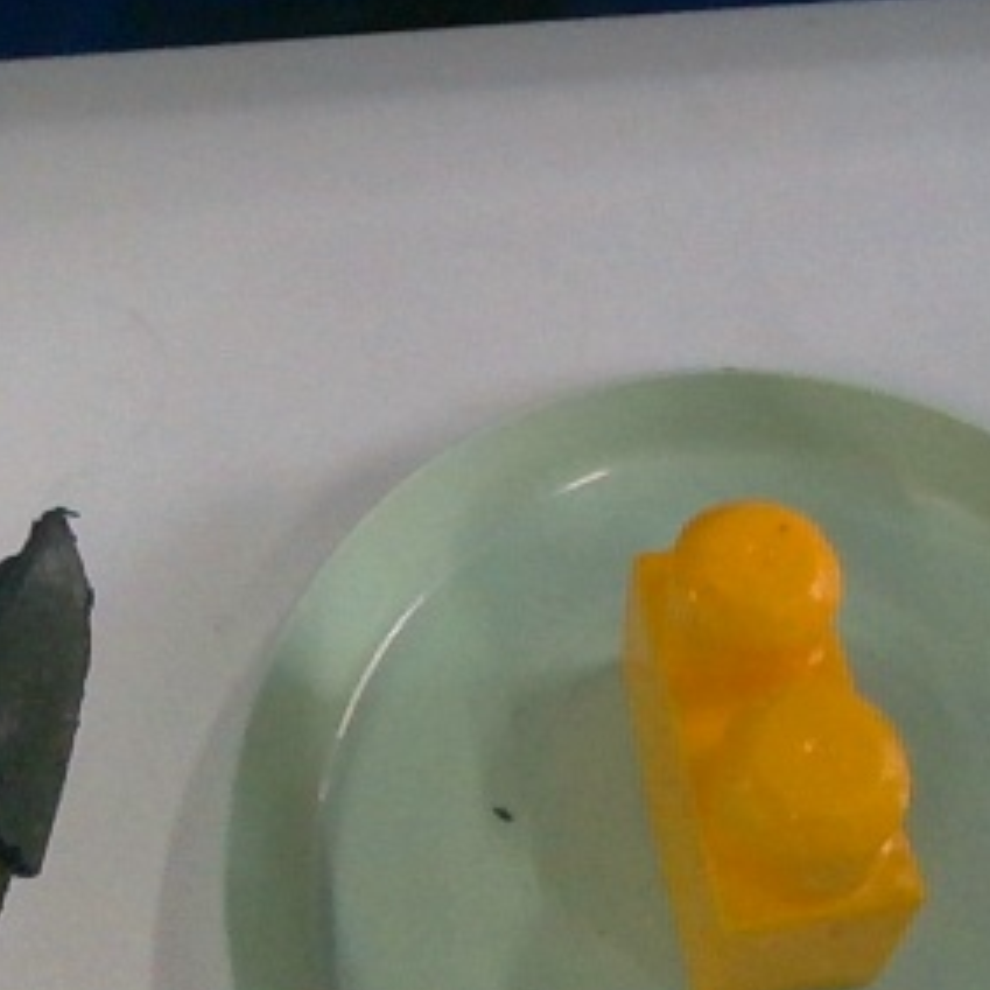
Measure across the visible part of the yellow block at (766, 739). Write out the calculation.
Actual size ≈ 7.5 cm
Edges: (712, 507), (824, 988)
Size in the image = √((824 − 712)² + (988 − 507)²) = 494 px
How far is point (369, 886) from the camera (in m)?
0.231
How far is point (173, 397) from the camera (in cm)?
31.1
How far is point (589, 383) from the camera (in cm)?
31.5
